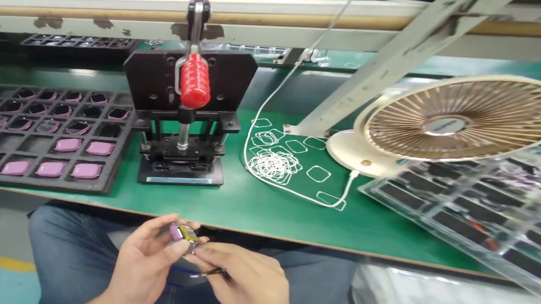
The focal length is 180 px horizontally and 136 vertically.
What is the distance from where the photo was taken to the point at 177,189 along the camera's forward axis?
30.3 centimetres

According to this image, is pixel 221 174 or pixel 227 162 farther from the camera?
pixel 227 162

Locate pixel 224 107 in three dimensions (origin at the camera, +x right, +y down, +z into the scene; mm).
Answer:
(-60, -86, 273)

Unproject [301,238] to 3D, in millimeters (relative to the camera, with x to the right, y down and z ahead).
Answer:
(47, 184, 348)

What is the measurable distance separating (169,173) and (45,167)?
0.235m

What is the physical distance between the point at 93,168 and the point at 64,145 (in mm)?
103

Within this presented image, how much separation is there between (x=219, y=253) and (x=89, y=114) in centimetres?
44.4

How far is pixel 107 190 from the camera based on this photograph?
0.741 feet

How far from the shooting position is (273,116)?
0.571 metres

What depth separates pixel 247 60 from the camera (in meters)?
0.221

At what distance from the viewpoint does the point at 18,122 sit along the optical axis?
0.203 metres

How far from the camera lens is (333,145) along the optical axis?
1.673 feet

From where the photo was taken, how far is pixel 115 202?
237mm

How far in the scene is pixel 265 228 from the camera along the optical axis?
1.073 feet

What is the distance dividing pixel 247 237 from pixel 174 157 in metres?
0.432

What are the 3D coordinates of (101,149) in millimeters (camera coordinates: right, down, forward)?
(-295, -12, 251)

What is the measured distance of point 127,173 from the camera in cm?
28.2

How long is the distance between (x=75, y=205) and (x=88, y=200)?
0.261m

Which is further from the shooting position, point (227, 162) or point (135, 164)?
point (227, 162)

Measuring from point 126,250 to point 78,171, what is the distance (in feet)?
0.640
